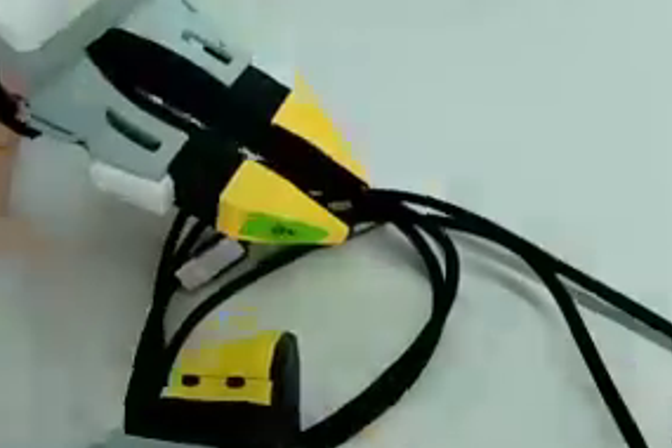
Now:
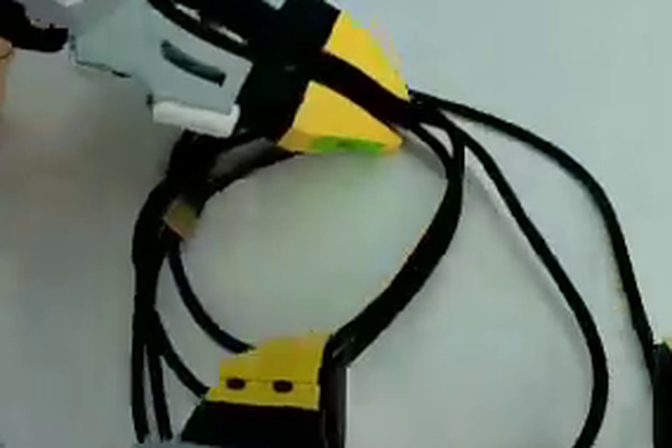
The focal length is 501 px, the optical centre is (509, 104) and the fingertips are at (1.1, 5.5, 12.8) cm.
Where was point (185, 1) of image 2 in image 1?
[147, 87]
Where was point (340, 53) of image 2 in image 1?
[292, 127]
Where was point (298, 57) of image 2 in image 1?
[249, 137]
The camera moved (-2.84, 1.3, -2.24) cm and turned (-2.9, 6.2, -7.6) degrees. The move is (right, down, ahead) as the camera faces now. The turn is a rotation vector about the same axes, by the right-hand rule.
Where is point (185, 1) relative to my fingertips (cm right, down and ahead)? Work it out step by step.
Same point in image 1: (147, 87)
Lens distortion: too large to triangulate
Depth by eye ≈ 16.1 cm
Right of the camera ≈ -12.5 cm
Down from the camera ≈ -4.0 cm
Offset = (right, down, depth) − fingertips = (-12.5, -4.0, 16.1) − (1.1, 5.5, 12.8) = (-13.6, -9.5, 3.3) cm
Between the fingers? no
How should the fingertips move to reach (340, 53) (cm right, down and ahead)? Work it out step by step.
Same point in image 1: (292, 127)
Lens distortion: large, but it mostly cancels out here
With the camera's turn undone = (292, 127) rotated by (2.9, -6.2, 7.6) degrees = (225, 68)
Parallax in x = 225 − 340 = -115 px
Pixels from centre = 225 − 509 = -284 px
Depth = (focal length × move right − pixels from centre × move ahead) ÷ parallax = (501 × (-2.84) − (-284) × (-2.24)) ÷ (-115) = (-1422.84 − 636.16) ÷ (-115) = -2059 ÷ (-115) = 17.9 cm
Right of the camera ≈ -6.3 cm
Down from the camera ≈ -1.9 cm
Offset = (right, down, depth) − fingertips = (-6.3, -1.9, 17.9) − (1.1, 5.5, 12.8) = (-7.4, -7.4, 5.1) cm
Between the fingers? no
